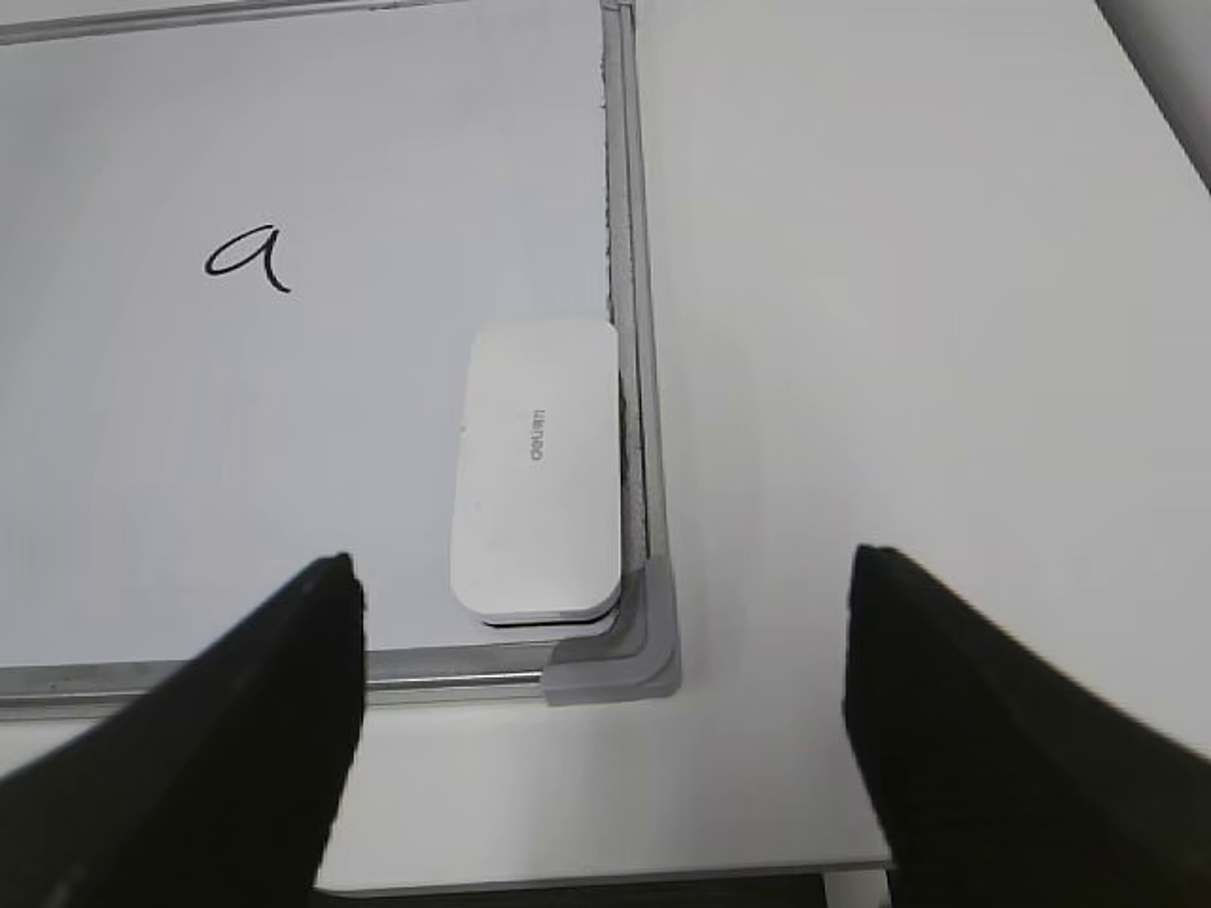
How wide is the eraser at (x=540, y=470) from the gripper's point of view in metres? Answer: 0.061 meters
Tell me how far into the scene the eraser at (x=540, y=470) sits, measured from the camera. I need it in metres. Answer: 0.351 meters
